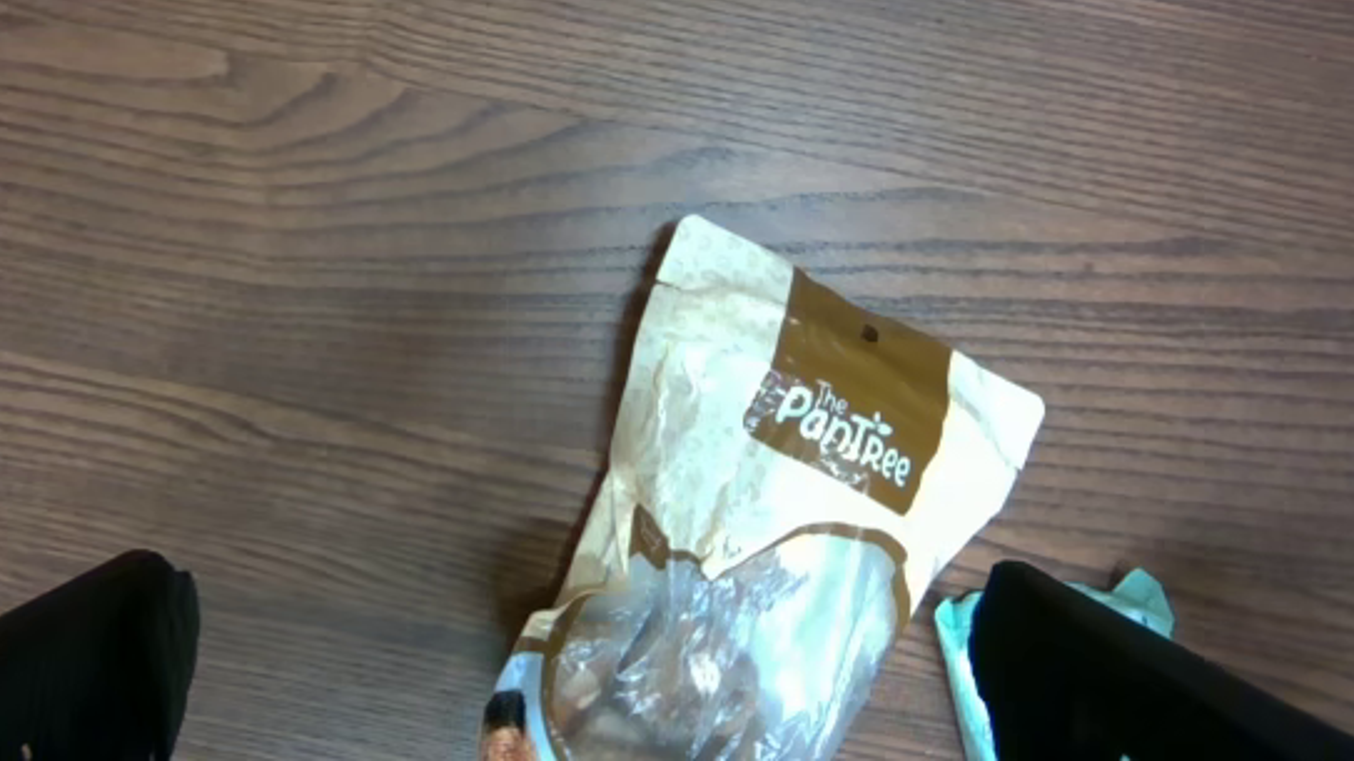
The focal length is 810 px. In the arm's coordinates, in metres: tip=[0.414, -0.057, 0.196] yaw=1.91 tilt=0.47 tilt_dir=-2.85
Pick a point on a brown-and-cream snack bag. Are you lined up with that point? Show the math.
Brown-and-cream snack bag: at (824, 440)
Where the gripper would land: (554, 415)
Gap right in the picture ≈ 0.086 m
Gap up in the picture ≈ -0.003 m
Picture right, in the arm's axes = (cos(yaw), sin(yaw)) = (cos(1.91), sin(1.91)) = (-0.333, 0.943)
Picture up, in the arm's axes = (-sin(yaw), cos(yaw)) = (-0.943, -0.333)
Move = gap right × picture right + gap up × picture up = 0.086 × (-0.333, 0.943) + (-0.003) × (-0.943, -0.333) = (-0.026, 0.082) m
Target = tip + move = (0.414, -0.057) + (-0.026, 0.082) = (0.388, 0.025) m
Length of the move = √((-0.026)² + 0.082²) = 0.086 m
Lined up (within 0.02 m)? 0.086 ≥ 0.02, so no
